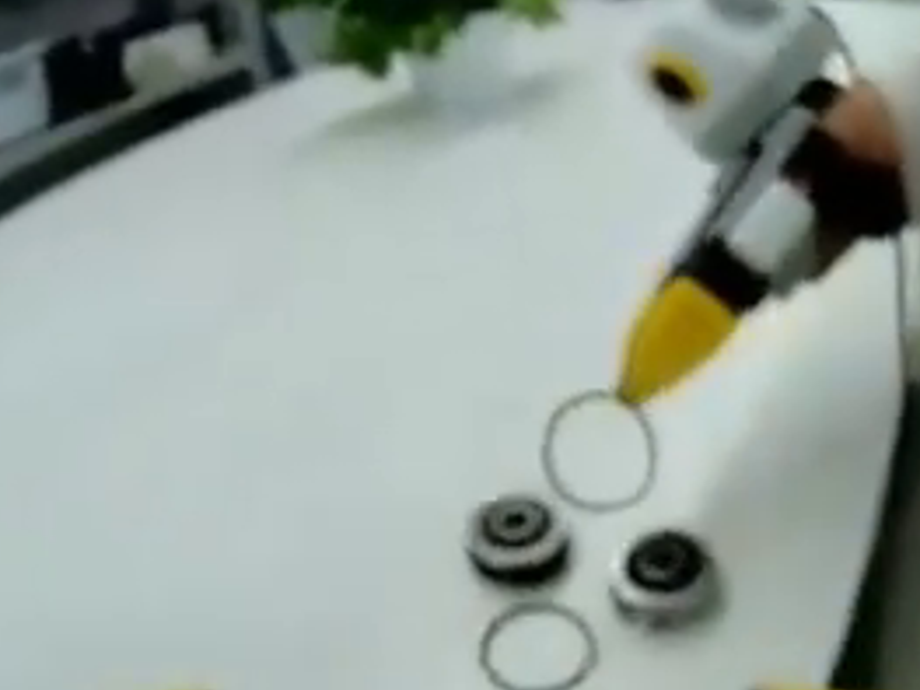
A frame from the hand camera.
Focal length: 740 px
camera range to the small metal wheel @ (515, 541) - 295 mm
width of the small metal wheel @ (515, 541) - 42 mm
